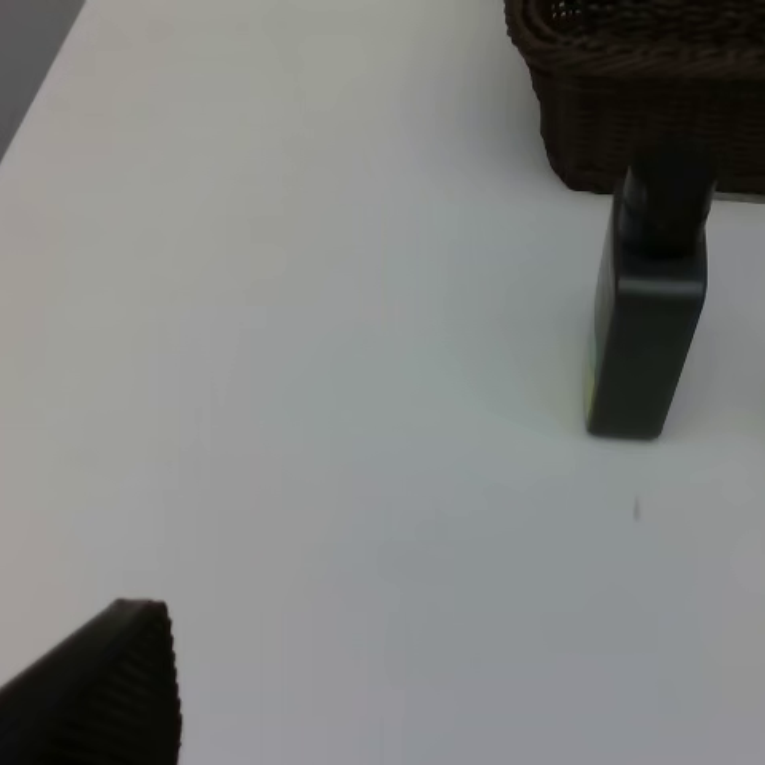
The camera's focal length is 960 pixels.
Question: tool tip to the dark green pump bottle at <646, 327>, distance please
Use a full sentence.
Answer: The gap between the jaw tips and the dark green pump bottle at <646, 327> is about 0.251 m.

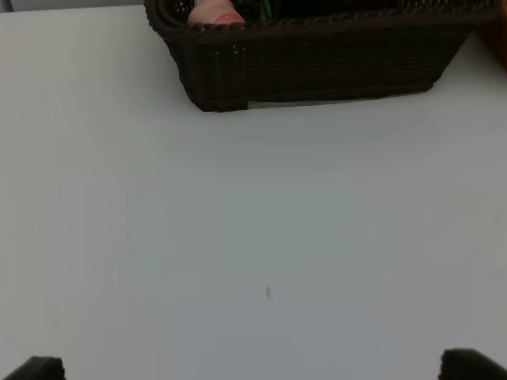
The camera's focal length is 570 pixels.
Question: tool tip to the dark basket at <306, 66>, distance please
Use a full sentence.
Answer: The gap between the jaw tips and the dark basket at <306, 66> is about 0.405 m.

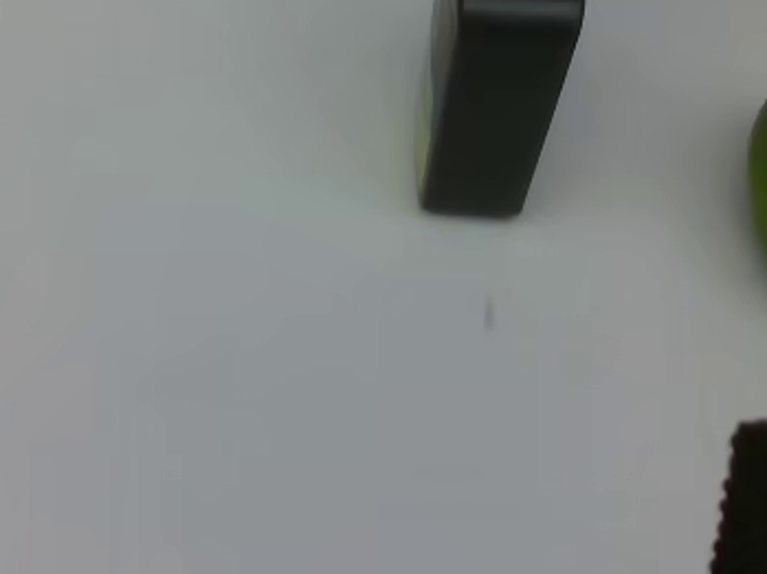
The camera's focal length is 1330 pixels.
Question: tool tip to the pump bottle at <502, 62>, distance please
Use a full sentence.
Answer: The gap between the jaw tips and the pump bottle at <502, 62> is about 0.251 m.

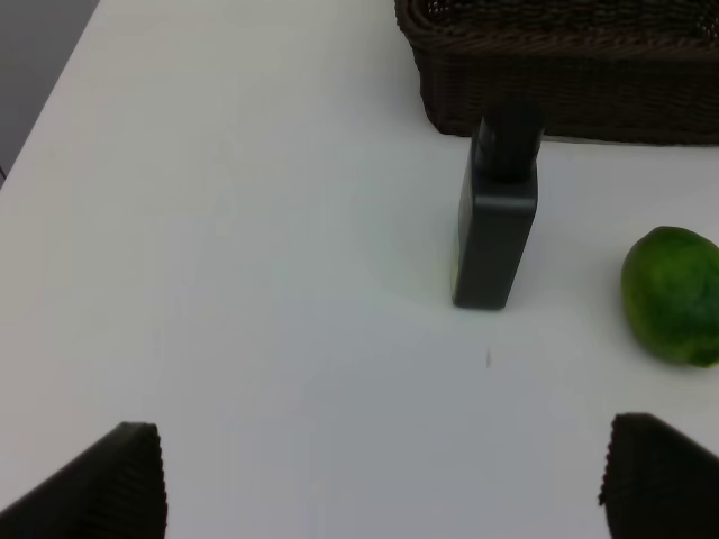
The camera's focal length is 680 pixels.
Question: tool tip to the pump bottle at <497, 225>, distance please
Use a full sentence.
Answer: The gap between the jaw tips and the pump bottle at <497, 225> is about 0.249 m.

